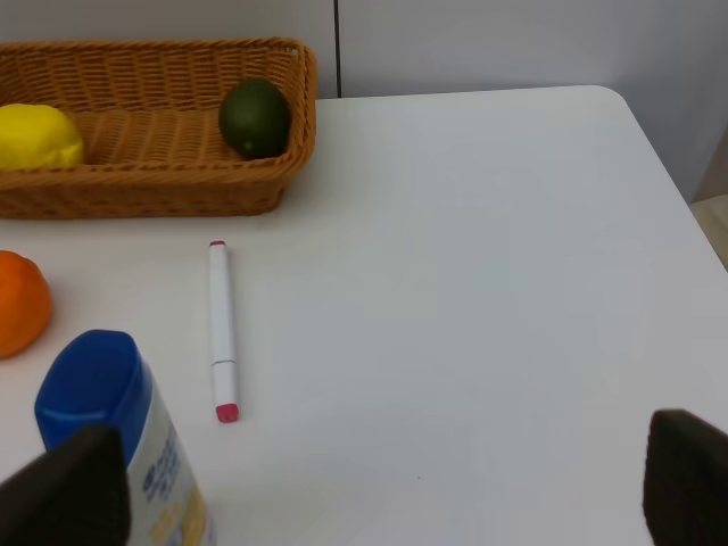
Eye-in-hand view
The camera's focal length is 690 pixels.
Which direction, right or left, do you sweep the orange at pixel (26, 304) to get it farther from the gripper, as the camera sees it?
A: left
B: right
A
To set a cup down right next to the white blue-capped bottle at pixel (99, 381), which side of the image should it go on, right or left?
A: right
B: left
B
Which side of the frame, left or right, is free of the white blue-capped bottle at pixel (99, 381)?
A: right
B: left
A
If this photo were placed immediately to the right of another photo, would the orange at pixel (26, 304) be closer to the join than to this photo's outer edge?
A: yes
B: no
A
